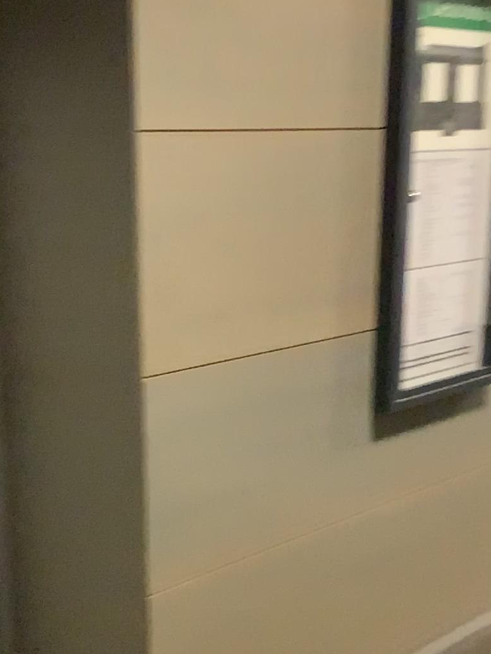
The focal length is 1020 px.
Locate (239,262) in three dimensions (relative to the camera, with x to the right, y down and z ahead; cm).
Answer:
(-1, -14, 231)

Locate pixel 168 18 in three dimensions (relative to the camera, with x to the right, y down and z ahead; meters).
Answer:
(-0.16, -0.61, 2.08)

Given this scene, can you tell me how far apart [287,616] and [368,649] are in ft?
1.46

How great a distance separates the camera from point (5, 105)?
2286 millimetres

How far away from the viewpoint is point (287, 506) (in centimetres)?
254

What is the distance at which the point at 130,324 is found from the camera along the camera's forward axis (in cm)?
219

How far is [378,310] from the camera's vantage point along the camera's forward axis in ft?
8.67

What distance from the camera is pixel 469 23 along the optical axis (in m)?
2.74

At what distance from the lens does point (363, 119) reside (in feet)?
8.17

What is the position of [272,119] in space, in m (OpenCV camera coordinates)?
(0.06, -0.46, 2.29)

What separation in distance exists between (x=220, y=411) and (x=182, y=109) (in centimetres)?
69

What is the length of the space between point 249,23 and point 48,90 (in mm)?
462

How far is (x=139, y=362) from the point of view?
7.20ft

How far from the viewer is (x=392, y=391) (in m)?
2.70

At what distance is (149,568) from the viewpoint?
7.37ft
